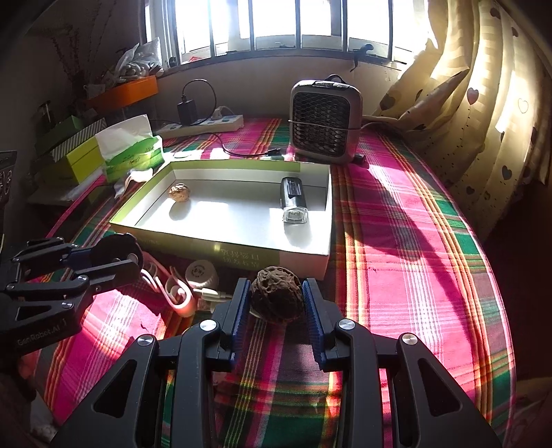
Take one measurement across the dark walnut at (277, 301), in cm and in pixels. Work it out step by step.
Actual size: about 3.1 cm
Opposite edges: (277, 266), (277, 323)
Size in pixels = 323 - 266 = 57 px
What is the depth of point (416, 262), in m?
0.18
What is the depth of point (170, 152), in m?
0.42
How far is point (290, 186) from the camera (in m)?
0.24
